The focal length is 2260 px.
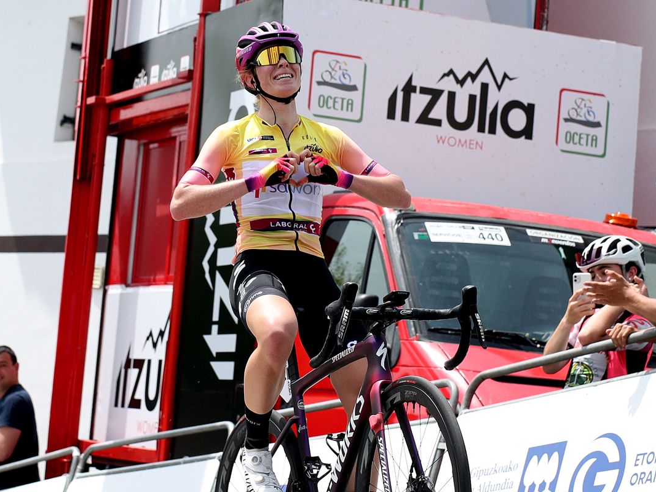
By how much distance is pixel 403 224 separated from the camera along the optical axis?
1286 centimetres

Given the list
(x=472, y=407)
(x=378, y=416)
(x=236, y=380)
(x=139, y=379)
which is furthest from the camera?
(x=139, y=379)

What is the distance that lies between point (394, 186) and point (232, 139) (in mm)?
711

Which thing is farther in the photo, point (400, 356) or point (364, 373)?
point (400, 356)

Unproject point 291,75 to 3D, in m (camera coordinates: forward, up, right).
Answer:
(9.05, 0.68, -0.15)

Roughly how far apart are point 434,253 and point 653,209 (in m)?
9.52

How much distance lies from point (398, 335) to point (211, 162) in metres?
3.18

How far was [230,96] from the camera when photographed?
14232mm

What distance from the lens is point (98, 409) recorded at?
17.4m

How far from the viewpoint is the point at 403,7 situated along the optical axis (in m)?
15.0

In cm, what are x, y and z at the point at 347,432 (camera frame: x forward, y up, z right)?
(830, -69, 7)

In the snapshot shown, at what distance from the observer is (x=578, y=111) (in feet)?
52.1

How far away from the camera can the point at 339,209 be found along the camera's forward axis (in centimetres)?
1345

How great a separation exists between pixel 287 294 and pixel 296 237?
0.27 metres

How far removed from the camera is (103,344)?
17.4m

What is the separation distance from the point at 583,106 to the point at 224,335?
3.43 meters

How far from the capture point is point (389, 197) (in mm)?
8892

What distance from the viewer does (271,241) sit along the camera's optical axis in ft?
29.6

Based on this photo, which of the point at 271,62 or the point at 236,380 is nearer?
the point at 271,62

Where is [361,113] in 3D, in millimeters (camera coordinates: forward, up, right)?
(14462, 848, 212)

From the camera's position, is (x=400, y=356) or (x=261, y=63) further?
(x=400, y=356)

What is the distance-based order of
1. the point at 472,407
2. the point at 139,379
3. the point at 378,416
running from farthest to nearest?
the point at 139,379
the point at 472,407
the point at 378,416

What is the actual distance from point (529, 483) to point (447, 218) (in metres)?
4.34
